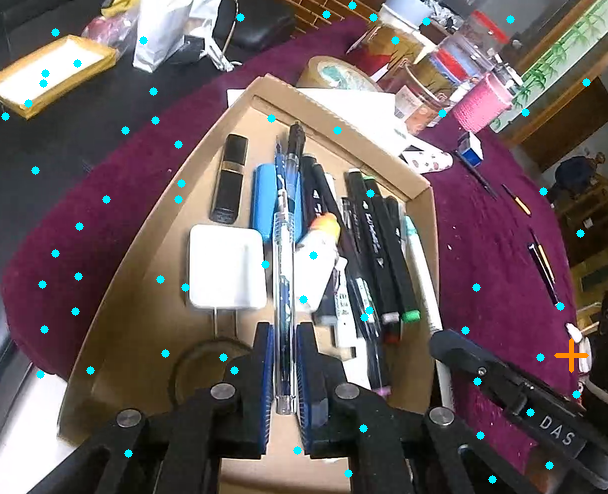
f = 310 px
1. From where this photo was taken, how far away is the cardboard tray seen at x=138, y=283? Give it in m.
0.160
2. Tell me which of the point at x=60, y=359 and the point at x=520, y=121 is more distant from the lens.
point at x=520, y=121
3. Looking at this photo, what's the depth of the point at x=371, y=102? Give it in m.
0.276
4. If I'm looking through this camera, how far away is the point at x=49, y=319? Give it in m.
0.136
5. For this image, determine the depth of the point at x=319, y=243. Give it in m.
0.191
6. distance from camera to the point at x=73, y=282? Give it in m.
0.152
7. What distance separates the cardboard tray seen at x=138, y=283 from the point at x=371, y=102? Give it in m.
0.259
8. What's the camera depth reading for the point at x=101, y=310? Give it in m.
0.120
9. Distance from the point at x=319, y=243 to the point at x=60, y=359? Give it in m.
0.178
